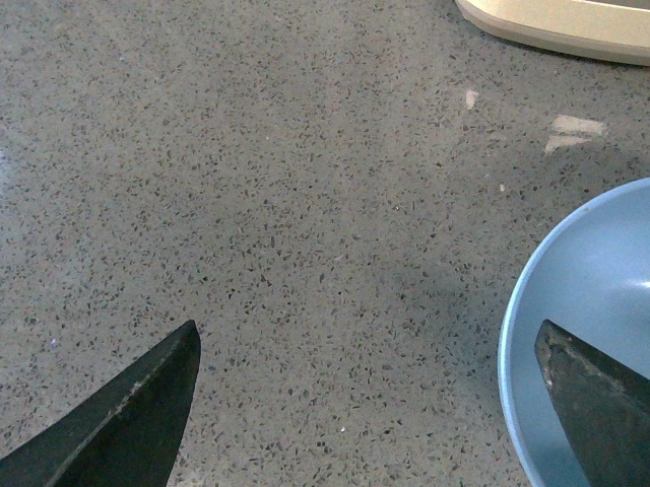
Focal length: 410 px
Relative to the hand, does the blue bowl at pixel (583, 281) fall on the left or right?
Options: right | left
right
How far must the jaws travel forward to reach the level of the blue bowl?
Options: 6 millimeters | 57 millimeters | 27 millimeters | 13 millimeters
57 millimeters
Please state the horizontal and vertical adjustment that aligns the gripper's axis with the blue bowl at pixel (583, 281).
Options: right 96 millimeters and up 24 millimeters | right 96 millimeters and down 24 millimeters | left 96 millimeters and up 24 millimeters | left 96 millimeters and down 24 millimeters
right 96 millimeters and down 24 millimeters
